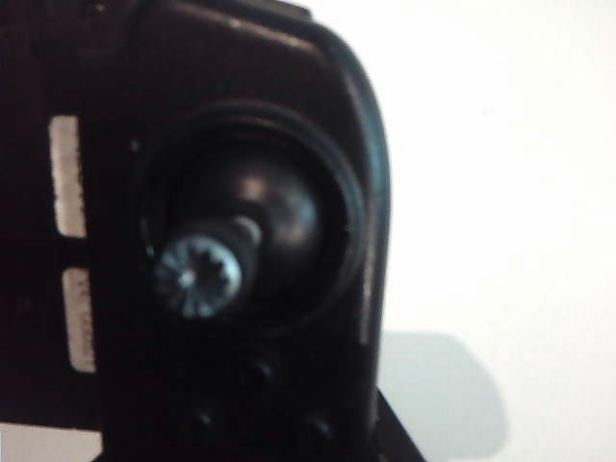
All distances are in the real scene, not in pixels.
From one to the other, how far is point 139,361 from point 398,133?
0.210 ft

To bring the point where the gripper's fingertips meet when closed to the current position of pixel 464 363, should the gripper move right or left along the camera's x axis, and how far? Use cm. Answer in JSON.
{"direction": "right", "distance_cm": 4.6}

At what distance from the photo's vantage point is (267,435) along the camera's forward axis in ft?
0.210

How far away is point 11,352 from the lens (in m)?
0.077

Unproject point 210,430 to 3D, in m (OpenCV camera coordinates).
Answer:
(-0.015, 0.030, 0.065)

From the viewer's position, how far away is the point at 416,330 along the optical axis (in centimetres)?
10.6

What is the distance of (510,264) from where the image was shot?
9.7 centimetres

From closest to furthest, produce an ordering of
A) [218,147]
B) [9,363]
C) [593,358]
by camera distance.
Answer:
[218,147] < [9,363] < [593,358]

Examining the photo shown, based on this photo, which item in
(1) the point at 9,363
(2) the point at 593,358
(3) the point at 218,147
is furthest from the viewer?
(2) the point at 593,358

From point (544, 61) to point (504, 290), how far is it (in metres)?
0.048

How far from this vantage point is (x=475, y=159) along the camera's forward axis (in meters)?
0.090

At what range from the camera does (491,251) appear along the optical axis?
96 mm

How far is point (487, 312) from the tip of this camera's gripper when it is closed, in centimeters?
5.3

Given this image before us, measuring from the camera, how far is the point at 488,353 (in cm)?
10.5

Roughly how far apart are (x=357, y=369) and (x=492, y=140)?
0.180ft

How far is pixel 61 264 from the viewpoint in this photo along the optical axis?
0.234ft

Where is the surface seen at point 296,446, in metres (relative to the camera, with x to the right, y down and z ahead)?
(-0.002, 0.031, 0.064)

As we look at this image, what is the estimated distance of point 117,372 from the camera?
67mm

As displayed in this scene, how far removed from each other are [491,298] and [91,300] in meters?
0.081

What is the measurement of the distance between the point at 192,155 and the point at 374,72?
47 mm

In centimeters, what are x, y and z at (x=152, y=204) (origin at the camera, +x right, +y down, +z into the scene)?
(-2.1, -0.3, 5.8)

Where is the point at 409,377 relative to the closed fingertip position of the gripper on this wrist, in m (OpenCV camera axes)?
(0.033, 0.000, 0.015)

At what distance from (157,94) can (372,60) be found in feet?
0.159

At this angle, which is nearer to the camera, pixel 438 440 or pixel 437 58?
pixel 437 58

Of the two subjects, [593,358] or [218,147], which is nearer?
[218,147]

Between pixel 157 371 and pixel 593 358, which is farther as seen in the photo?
pixel 593 358
